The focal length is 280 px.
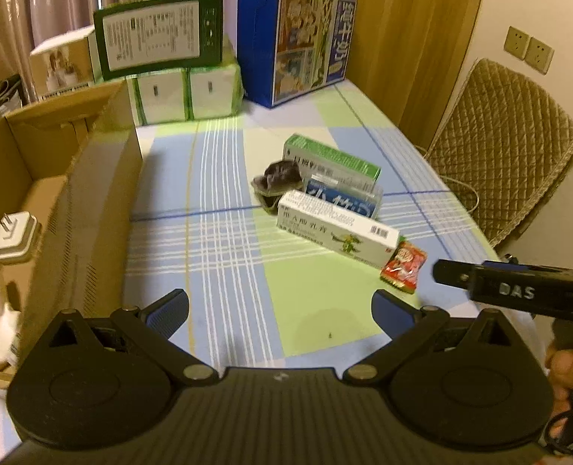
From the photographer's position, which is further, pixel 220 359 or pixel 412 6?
pixel 412 6

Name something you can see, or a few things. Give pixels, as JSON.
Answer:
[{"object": "white plug adapter", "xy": [15, 235]}]

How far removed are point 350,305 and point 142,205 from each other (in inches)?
10.39

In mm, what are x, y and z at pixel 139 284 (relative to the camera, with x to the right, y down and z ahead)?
(-145, 52, 247)

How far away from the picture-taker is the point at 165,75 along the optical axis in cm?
36.1

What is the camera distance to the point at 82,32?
30.0cm

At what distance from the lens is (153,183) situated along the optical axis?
337mm

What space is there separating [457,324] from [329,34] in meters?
0.59

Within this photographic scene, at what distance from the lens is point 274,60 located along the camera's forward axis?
0.41 meters

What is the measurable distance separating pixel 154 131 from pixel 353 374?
472 millimetres

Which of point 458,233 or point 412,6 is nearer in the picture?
point 458,233

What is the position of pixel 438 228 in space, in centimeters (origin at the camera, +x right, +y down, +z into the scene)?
(20.4, -0.4, 33.7)

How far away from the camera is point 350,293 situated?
0.875 ft

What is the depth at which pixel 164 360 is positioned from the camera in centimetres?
6.3

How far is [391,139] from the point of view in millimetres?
464

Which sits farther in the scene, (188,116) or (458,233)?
(188,116)

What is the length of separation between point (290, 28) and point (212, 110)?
19.9cm

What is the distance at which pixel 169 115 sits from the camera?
1.378 feet
